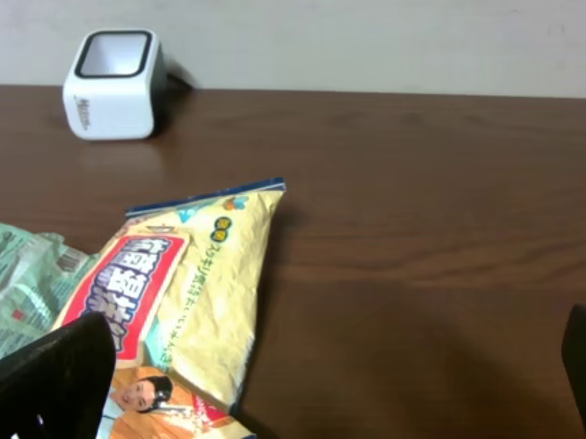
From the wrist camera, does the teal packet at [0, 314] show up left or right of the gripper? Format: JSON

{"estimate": "left"}

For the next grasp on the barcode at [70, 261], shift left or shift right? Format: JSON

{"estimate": "left"}

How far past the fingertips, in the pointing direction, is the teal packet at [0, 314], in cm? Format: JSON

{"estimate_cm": 12}

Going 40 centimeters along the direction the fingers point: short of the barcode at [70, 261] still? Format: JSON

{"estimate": false}

